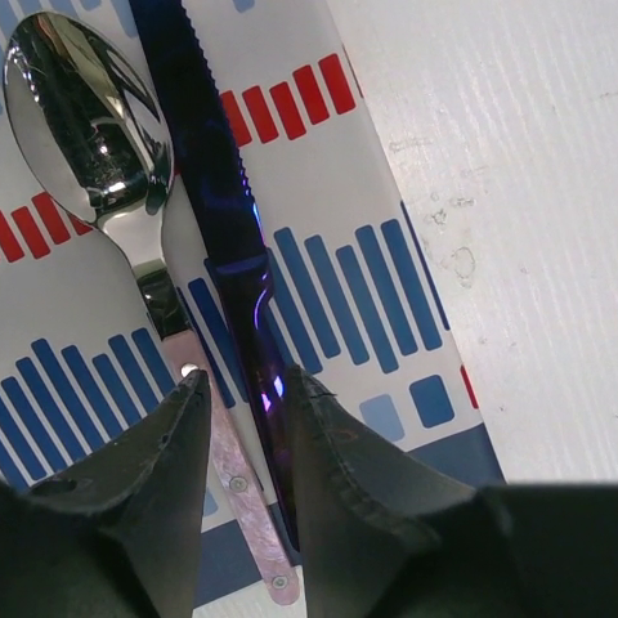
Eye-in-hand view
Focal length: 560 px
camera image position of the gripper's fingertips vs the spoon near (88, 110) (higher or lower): lower
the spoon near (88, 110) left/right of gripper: left
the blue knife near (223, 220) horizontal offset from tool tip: left by 1 cm
